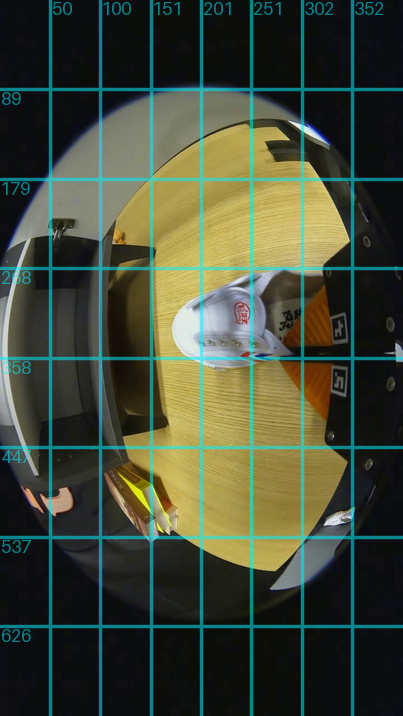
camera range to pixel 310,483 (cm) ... 17
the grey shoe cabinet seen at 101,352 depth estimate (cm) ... 22
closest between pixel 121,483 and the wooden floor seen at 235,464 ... wooden floor seen at 235,464
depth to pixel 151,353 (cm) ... 33
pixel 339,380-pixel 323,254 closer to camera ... pixel 339,380
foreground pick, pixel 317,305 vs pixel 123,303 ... pixel 317,305
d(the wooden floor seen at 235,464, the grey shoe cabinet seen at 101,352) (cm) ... 28
